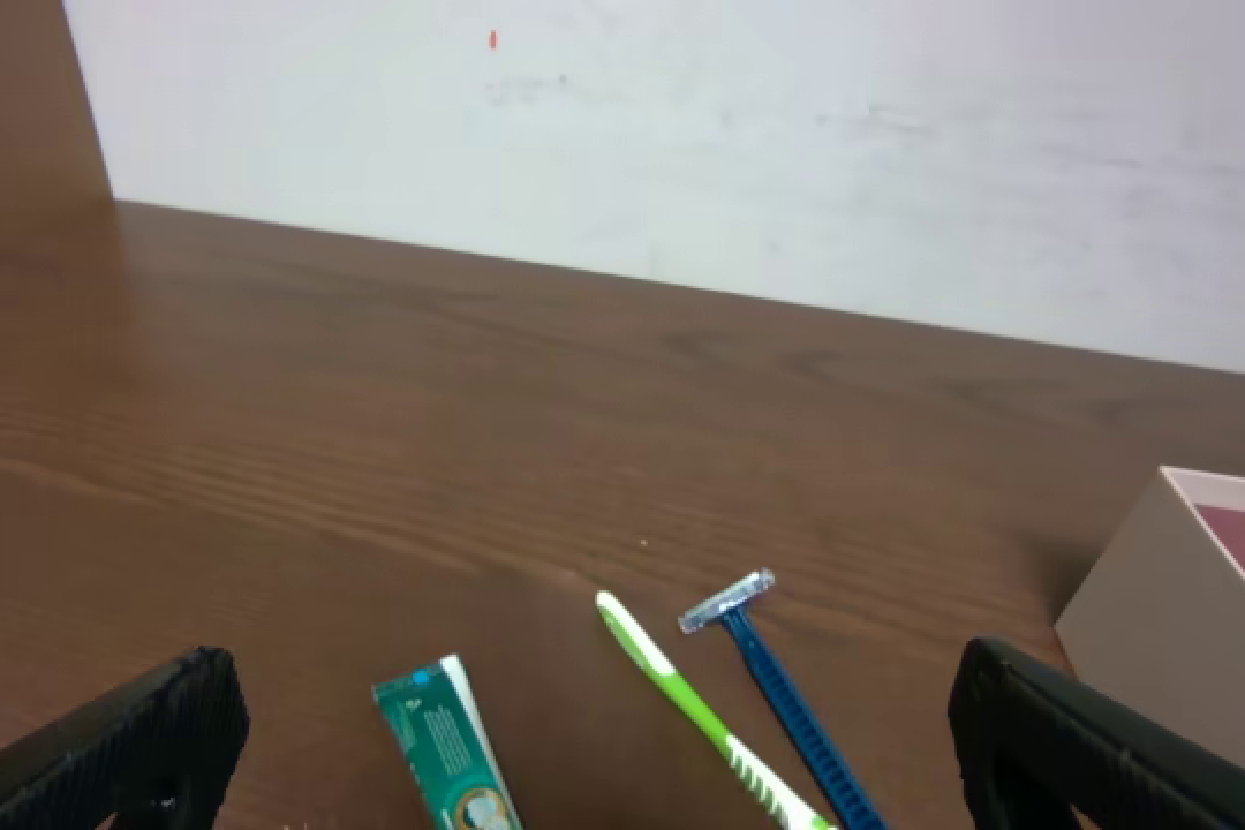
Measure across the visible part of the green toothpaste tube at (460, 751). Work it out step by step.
Physical size ≈ 2.7 cm
Opposite edges: (411, 772), (490, 740)
Apparent size = √((490 - 411)² + (772 - 740)²) = 85 px
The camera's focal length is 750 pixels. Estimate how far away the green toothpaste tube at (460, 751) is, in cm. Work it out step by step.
Distance = focal length · physical size / apparent size = 750 · 2.7 / 85 = 23.8 cm
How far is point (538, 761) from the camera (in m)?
0.26
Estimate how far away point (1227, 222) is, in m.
0.51
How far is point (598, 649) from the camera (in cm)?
30.3
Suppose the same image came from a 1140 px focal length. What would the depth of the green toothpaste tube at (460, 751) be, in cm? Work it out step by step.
Distance = focal length · physical size / apparent size = 1140 · 2.7 / 85 = 36.2 cm
